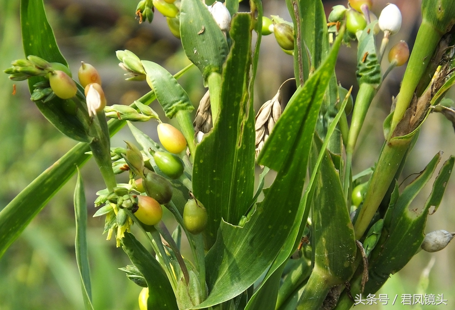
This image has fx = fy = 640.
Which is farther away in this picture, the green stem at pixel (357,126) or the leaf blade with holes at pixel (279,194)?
green stem

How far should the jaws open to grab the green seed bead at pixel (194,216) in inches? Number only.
0.3

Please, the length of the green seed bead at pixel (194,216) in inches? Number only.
0.4

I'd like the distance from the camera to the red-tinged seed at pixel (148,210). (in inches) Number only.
7.5

